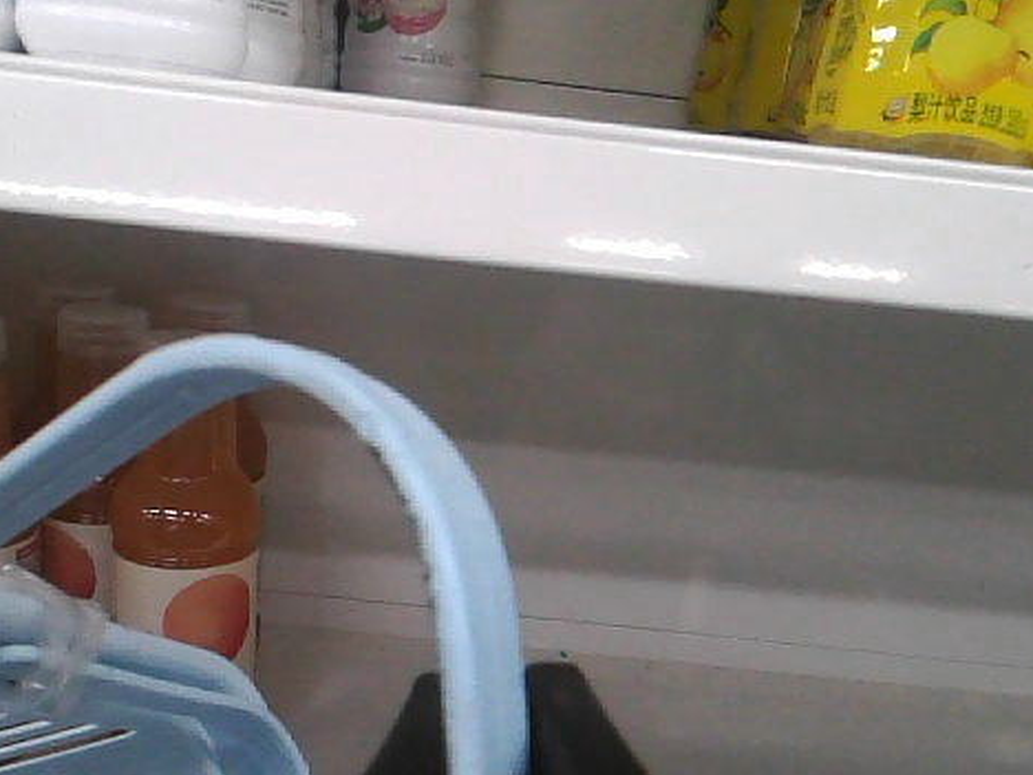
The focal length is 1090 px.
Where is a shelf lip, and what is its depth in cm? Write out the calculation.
Location: (7, 133)
Edges: (516, 268), (533, 119)
Size in pixels = √((533 − 516)² + (268 − 119)²) = 150 px
True size ≈ 3.1 cm
Depth = focal length × true size ÷ size in pixels = 1090 × 3.1 ÷ 150 = 22.5 cm
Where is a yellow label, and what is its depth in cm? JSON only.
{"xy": [930, 58], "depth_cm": 32.1}
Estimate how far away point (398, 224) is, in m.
0.232
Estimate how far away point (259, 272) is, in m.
0.580
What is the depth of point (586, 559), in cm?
65.6
